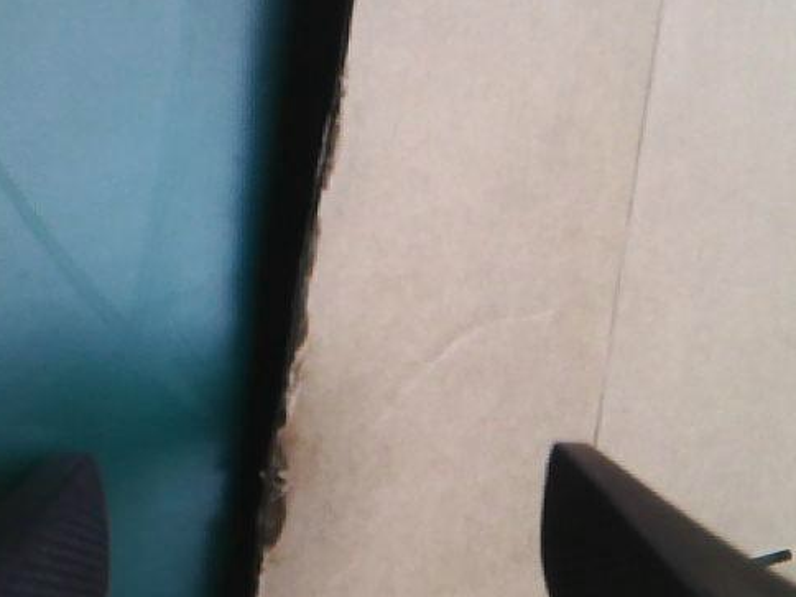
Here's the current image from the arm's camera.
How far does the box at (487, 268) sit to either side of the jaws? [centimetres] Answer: Just about 3.8 cm to the right.
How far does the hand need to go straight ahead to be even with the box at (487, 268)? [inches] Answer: About 2.8 in.
